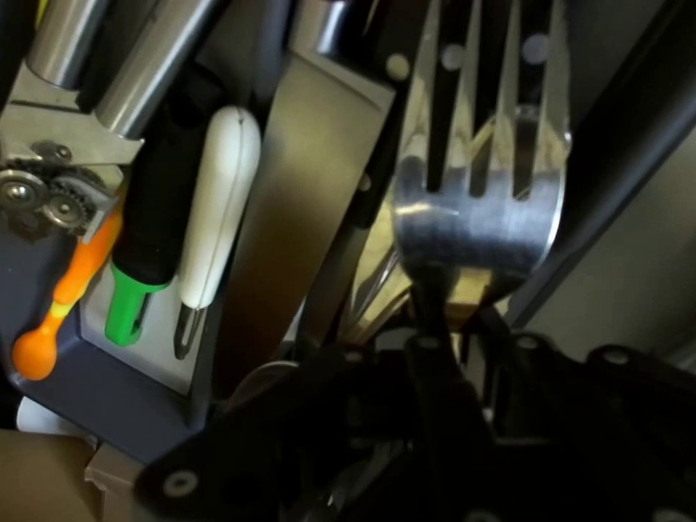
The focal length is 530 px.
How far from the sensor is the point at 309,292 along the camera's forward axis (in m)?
0.228

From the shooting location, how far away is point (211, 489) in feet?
0.270

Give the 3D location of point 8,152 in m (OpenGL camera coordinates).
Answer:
(-0.131, 0.042, -0.205)

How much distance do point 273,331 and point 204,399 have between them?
97mm

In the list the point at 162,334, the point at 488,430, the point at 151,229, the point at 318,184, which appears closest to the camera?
the point at 488,430

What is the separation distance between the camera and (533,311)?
204 millimetres

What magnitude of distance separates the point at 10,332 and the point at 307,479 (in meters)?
0.265

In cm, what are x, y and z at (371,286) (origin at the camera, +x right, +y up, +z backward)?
(0.9, -1.0, -20.5)

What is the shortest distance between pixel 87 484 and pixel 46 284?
0.553ft

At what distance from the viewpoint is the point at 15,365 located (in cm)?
30.6

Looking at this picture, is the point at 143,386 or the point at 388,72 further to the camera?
the point at 143,386

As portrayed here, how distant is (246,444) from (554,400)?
0.183 ft

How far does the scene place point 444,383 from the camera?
10.2 centimetres

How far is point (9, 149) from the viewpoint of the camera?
205 mm

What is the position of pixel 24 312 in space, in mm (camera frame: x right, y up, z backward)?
(-180, -29, -295)

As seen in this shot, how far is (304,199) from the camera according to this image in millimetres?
185

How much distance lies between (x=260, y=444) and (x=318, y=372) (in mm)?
24

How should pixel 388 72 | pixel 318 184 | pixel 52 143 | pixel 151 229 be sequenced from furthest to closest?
1. pixel 151 229
2. pixel 52 143
3. pixel 318 184
4. pixel 388 72

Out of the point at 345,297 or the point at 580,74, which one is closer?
the point at 580,74

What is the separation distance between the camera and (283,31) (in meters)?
0.154

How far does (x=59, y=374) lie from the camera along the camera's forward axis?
0.325 metres

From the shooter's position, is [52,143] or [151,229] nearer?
[52,143]

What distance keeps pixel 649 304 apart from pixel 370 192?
10.5 centimetres
